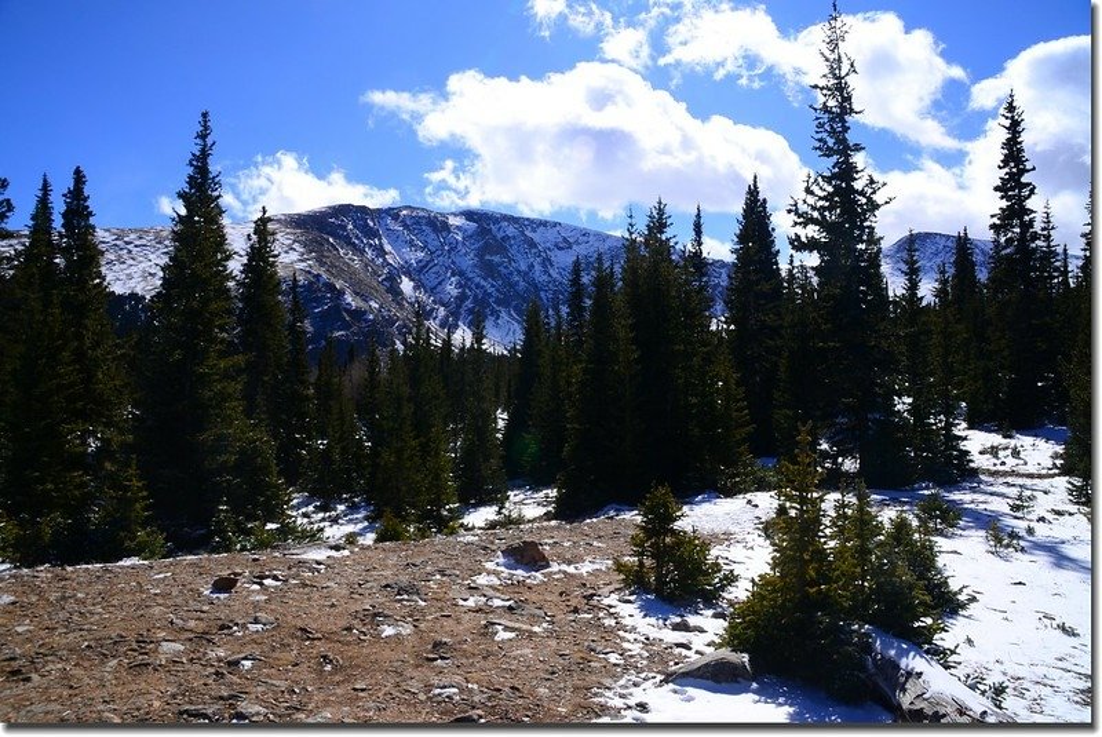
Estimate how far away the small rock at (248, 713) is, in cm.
548.8
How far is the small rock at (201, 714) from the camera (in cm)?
543.0
